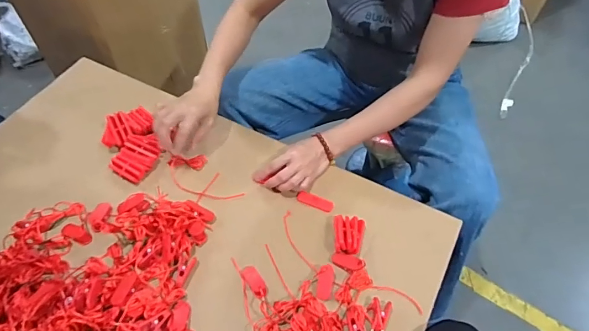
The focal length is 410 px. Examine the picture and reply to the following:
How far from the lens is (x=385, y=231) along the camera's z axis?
0.651 m

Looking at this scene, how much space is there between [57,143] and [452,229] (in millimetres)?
714

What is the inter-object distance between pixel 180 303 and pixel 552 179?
4.823ft

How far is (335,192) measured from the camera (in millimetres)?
700

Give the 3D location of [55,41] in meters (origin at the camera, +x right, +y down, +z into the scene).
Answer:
(-0.618, -0.322, 1.060)

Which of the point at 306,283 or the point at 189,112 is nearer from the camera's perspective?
the point at 306,283

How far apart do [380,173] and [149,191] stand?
673 millimetres

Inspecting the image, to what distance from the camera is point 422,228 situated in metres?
0.642

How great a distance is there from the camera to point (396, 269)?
0.620 m

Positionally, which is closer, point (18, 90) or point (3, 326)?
point (3, 326)

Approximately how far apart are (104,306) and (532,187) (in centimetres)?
156.3

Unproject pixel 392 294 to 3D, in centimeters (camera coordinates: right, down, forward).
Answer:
(14.2, 18.7, 59.4)

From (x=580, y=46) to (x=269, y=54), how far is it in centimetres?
128.4

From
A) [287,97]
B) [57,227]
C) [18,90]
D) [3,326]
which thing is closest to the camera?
[3,326]

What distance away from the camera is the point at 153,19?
1032 mm

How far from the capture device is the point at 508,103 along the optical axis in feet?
4.723

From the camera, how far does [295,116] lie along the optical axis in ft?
2.976

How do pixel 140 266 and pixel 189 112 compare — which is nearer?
pixel 140 266

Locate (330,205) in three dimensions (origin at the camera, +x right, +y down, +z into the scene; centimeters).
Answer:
(6.0, 6.7, 68.2)

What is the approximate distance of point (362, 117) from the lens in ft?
2.313

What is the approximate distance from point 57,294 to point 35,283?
6.3 cm

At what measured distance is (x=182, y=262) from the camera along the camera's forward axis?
61.4 cm

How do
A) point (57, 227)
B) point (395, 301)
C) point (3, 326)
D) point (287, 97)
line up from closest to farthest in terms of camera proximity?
point (3, 326) → point (395, 301) → point (57, 227) → point (287, 97)
